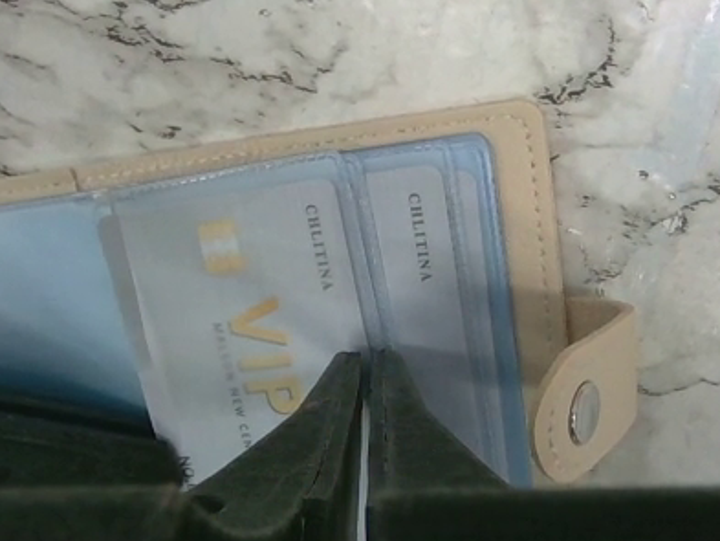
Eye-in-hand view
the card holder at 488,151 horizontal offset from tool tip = 2.3 centimetres right.
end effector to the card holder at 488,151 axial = 2.7 centimetres.
